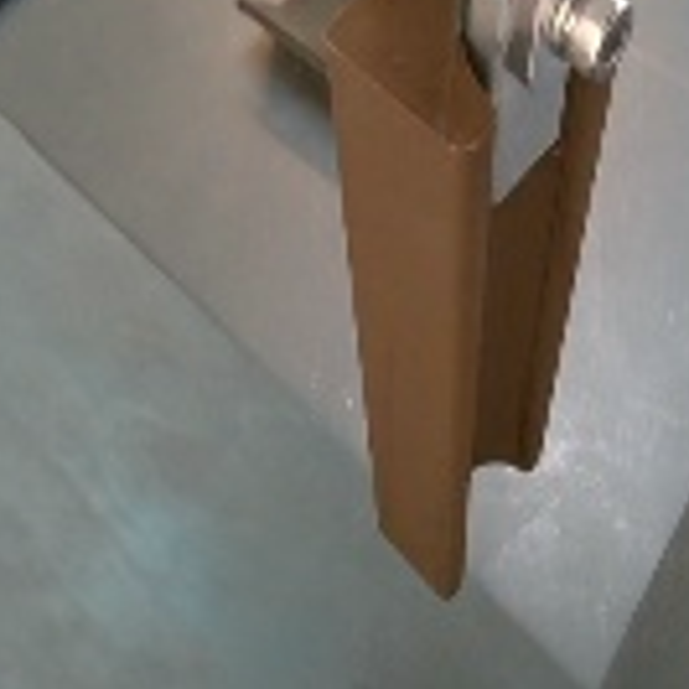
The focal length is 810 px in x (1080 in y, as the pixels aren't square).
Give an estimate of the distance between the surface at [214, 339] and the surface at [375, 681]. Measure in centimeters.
Measured point to point, the surface at [214, 339] and the surface at [375, 681] are 17.0 centimeters apart.
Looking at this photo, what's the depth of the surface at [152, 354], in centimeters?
The z-distance from the camera to the surface at [152, 354] is 40.3 centimeters.
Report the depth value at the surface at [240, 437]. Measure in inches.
Relative to the camera, the surface at [240, 437] sits at a depth of 15.1 inches.
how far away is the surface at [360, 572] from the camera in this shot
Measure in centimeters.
The surface at [360, 572] sits 35.0 centimeters from the camera.
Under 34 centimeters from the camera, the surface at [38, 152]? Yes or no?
no
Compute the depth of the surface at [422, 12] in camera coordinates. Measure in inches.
Measured from the camera, the surface at [422, 12] is 4.9 inches away.
